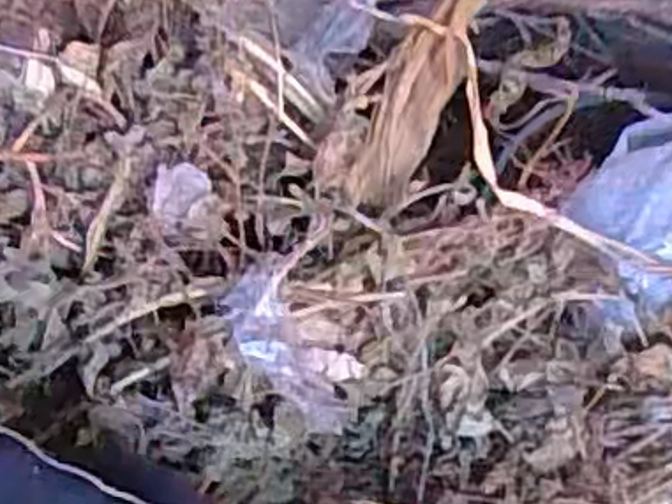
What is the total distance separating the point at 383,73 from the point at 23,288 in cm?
28.6

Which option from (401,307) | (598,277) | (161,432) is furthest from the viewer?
(598,277)

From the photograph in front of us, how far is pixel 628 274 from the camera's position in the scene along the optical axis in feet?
2.508

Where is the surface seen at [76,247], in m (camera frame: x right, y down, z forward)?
(-0.161, -0.003, 0.680)

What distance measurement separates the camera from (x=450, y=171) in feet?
2.483

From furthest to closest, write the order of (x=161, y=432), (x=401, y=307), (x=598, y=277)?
(x=598, y=277), (x=401, y=307), (x=161, y=432)

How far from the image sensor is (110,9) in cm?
77.8

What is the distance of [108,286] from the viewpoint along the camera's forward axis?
65.9 centimetres

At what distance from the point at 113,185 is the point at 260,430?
189mm

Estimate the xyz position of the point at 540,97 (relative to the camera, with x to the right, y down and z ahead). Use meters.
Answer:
(0.138, -0.103, 0.763)

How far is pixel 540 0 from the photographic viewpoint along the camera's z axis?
95.1 centimetres

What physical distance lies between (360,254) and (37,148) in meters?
0.213

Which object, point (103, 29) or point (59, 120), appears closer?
point (59, 120)

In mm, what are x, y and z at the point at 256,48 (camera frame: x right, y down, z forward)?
(-55, -138, 765)

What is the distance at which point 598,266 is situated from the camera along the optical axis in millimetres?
759

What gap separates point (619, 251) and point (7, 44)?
1.398ft

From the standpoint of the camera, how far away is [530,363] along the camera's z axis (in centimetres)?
70.5

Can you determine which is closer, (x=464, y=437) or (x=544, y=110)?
(x=464, y=437)

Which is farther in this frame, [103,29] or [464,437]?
[103,29]

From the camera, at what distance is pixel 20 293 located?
0.629 m

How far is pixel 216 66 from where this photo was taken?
0.744 meters

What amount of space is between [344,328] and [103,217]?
16.7cm

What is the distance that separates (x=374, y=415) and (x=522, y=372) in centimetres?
9.8
